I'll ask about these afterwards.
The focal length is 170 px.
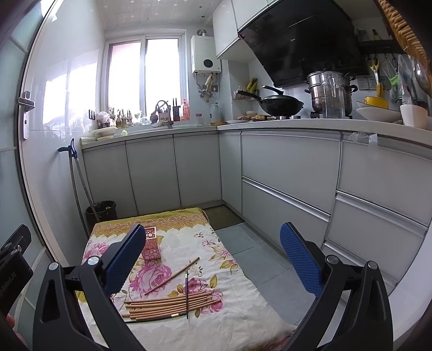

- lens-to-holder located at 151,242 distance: 0.52 metres
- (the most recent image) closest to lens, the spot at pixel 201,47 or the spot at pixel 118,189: the spot at pixel 118,189
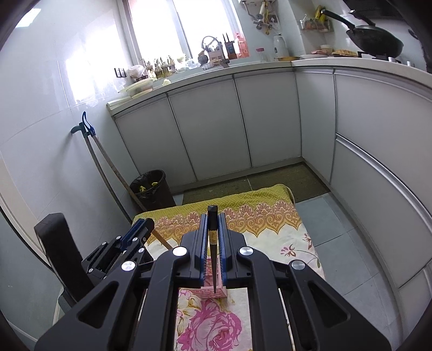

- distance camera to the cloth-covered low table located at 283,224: 0.45 metres
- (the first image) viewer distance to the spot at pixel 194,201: 1.54 metres
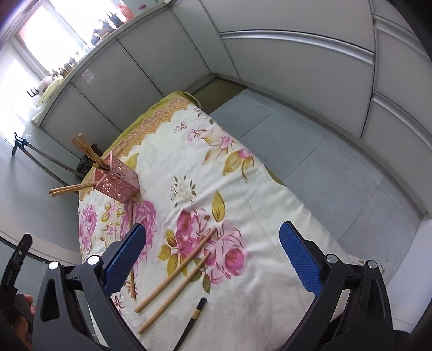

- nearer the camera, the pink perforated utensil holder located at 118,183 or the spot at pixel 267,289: the spot at pixel 267,289
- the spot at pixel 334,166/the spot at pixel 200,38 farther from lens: the spot at pixel 200,38
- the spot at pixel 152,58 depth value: 0.84 metres
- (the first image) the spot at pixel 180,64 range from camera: 1.74 metres
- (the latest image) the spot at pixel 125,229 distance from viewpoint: 0.34 metres
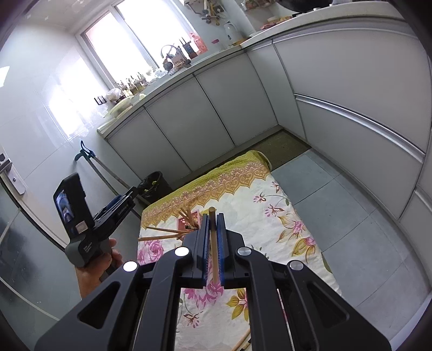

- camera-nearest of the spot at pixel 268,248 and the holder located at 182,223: the spot at pixel 268,248
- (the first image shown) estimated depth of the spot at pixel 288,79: 1.11 metres
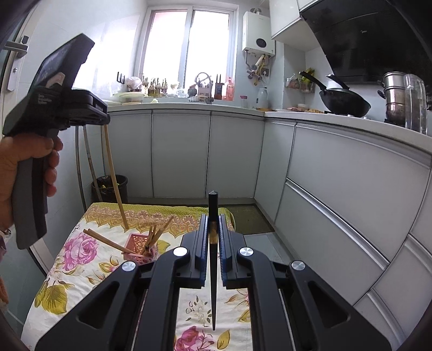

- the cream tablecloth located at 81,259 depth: 0.34 metres
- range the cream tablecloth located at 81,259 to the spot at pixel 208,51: 2.03 metres
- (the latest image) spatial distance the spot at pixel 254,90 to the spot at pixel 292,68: 0.48 metres
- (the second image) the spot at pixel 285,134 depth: 1.04 metres
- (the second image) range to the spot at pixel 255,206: 0.54 metres
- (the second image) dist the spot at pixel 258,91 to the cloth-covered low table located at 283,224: 0.79 metres
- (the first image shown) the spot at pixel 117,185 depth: 1.23 metres
